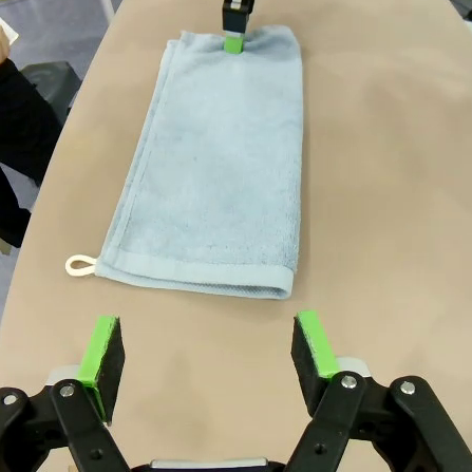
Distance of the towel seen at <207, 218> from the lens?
0.347 metres

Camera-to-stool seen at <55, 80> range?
1.198 metres

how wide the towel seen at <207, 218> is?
0.169 metres

